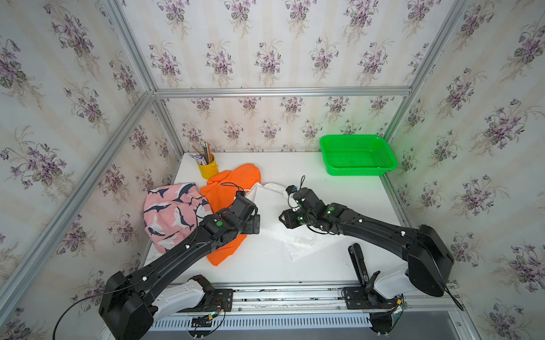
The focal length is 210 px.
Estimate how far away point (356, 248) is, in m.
0.821
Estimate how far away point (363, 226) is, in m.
0.538
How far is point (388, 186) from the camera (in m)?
1.114
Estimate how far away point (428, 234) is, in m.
0.446
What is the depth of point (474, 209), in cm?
71.3
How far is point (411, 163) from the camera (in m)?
1.021
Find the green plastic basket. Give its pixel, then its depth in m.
(344, 155), 1.227 m
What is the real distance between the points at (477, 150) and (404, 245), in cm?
53.4
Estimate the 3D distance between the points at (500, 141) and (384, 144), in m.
0.553
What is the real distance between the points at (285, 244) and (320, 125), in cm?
66.2
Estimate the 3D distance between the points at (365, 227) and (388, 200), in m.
0.592
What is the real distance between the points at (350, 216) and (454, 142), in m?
0.580
